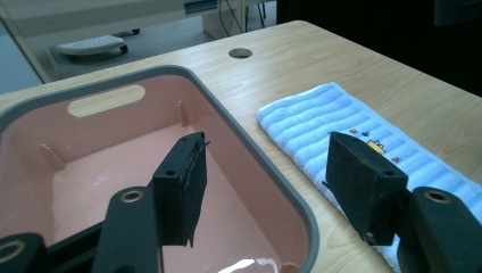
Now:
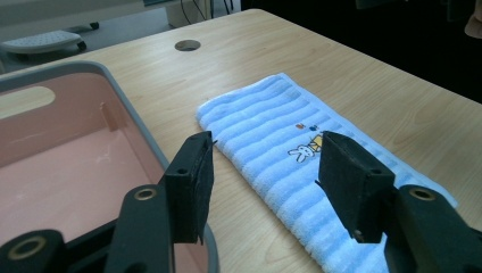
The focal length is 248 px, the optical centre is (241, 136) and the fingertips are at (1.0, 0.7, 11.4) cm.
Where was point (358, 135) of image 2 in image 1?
[409, 143]
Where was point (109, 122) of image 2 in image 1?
[183, 118]
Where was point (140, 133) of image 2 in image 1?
[229, 127]
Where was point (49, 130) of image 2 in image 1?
[135, 122]
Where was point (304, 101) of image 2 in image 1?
[355, 109]
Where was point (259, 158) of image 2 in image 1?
[319, 157]
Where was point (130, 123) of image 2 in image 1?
[211, 119]
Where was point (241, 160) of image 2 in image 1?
[303, 158]
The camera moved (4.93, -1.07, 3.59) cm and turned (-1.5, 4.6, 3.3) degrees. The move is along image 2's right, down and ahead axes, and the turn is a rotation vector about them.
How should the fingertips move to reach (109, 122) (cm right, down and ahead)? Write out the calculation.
Match in image 1: (183, 118)
Lens distortion: small
With the camera's turn undone = (183, 118) rotated by (1.5, -4.6, -3.3) degrees = (160, 115)
Shift in x = 160 - 109 = 51 px
Pixels from centre = 160 - 241 = -81 px
Depth = (focal length × move right - pixels from centre × move ahead) / shift = (248 × 4.93 - (-81) × 3.59) / 51 = (1222.64 - (-290.79)) / 51 = 1513.43 / 51 = 29.7 cm
Right of the camera = (x - centre x) × depth / focal length = (109 - 241) × 29.7 / 248 = -15.8 cm
Down from the camera = (y - centre y) × depth / focal length = (122 - 136) × 29.7 / 248 = -1.7 cm
From the fingertips = (right, down, depth) - fingertips = (-15.8, -1.7, 29.7) - (1.0, 0.7, 11.4) = (-16.8, -2.4, 18.3) cm
Would the fingertips close on that exact spot? no
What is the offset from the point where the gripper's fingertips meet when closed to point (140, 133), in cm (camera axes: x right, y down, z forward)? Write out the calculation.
Match in image 1: (229, 127)
Lens distortion: small
With the camera's turn undone = (229, 127) rotated by (1.5, -4.6, -3.3) degrees = (208, 122)
Shift in x = 208 - 140 = 68 px
Pixels from centre = 208 - 241 = -33 px
Depth = (focal length × move right - pixels from centre × move ahead) / shift = (248 × 4.93 - (-33) × 3.59) / 68 = (1222.64 - (-118.47)) / 68 = 1341.11 / 68 = 19.7 cm
Right of the camera = (x - centre x) × depth / focal length = (140 - 241) × 19.7 / 248 = -8.0 cm
Down from the camera = (y - centre y) × depth / focal length = (133 - 136) × 19.7 / 248 = -0.2 cm
From the fingertips = (right, down, depth) - fingertips = (-8.0, -0.2, 19.7) - (1.0, 0.7, 11.4) = (-9.0, -0.9, 8.3) cm
Would the fingertips close on that exact spot? no
